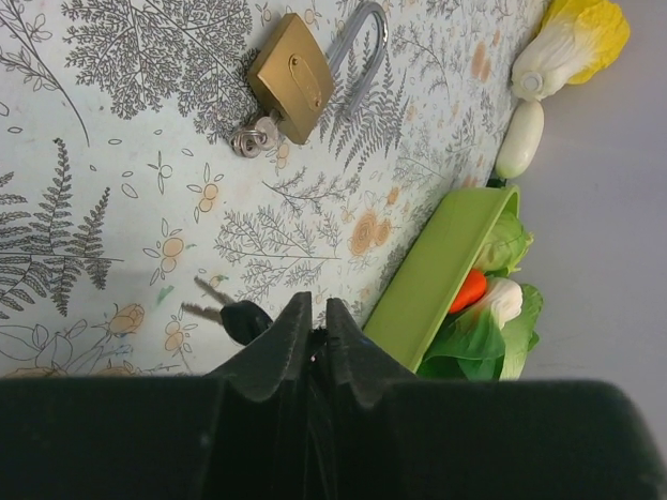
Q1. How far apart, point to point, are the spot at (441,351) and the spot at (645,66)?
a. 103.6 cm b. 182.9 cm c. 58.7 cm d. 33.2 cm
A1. c. 58.7 cm

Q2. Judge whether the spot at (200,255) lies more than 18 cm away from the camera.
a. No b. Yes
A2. b. Yes

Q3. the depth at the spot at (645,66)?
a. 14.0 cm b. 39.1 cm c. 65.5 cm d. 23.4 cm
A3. c. 65.5 cm

